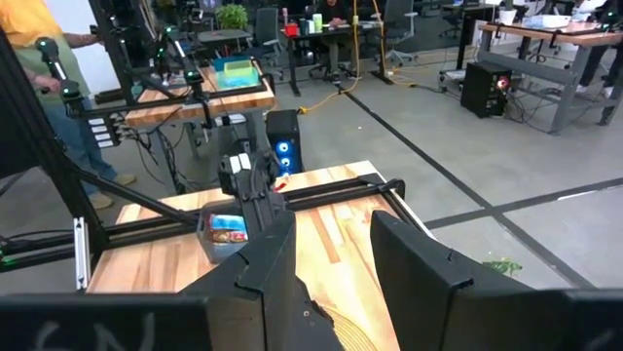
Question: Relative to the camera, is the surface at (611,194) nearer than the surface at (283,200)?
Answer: Nope.

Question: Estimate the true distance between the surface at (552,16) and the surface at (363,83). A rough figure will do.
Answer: 229 cm.

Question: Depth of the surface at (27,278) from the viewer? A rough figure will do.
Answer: 71 cm.

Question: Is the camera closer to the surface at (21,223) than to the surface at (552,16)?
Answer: Yep.

